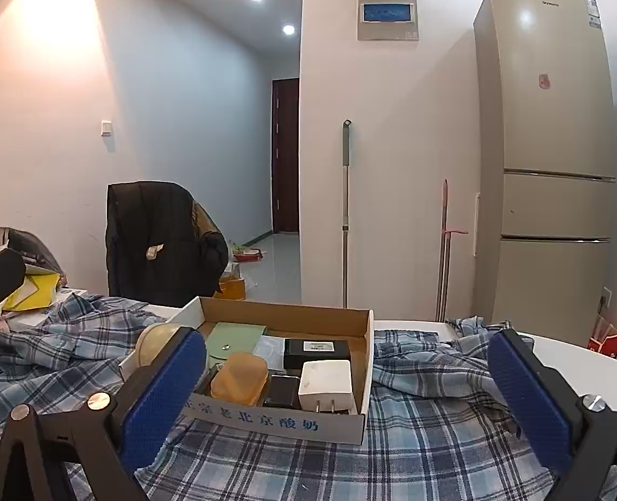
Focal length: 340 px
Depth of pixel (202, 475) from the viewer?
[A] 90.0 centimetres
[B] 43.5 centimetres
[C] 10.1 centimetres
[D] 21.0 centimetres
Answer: [D] 21.0 centimetres
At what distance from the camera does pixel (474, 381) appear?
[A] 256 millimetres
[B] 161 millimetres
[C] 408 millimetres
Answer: [A] 256 millimetres
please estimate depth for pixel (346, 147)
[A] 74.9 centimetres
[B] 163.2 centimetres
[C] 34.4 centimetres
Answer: [B] 163.2 centimetres
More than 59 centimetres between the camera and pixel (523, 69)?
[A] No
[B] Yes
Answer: [B] Yes
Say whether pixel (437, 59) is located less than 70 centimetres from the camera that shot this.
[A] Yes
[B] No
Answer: [B] No
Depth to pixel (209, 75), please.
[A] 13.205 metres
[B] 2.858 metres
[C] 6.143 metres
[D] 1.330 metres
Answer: [B] 2.858 metres
